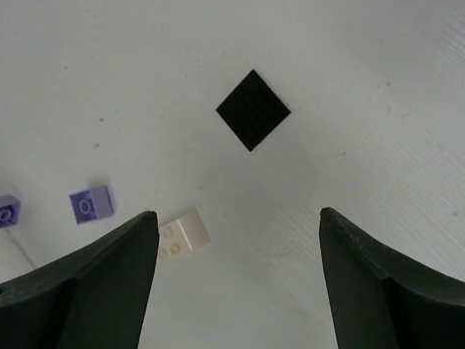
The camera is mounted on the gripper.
- Compute the lateral displacement of the black square seen at (251, 110) from the center of the fingertips. In cm, please.
- 0.6 cm to the right.
- In gripper-forward terms, how far away is the black square seen at (251, 110) from the tips in cm?
- 16.2 cm.
